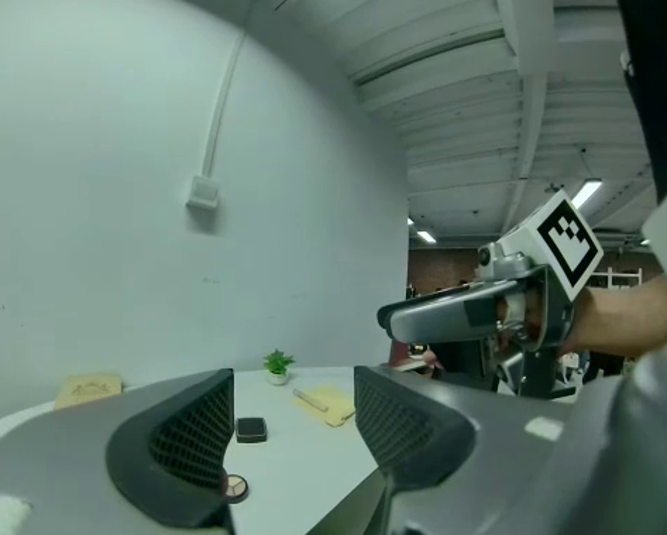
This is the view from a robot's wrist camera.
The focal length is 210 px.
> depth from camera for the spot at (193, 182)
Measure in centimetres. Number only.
49.7
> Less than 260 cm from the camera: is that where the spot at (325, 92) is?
yes
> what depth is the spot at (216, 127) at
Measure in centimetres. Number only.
56.8
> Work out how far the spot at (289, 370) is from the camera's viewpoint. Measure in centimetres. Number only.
73.1
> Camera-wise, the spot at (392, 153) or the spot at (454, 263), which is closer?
spot at (392, 153)
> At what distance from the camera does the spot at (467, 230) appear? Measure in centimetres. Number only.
521.3
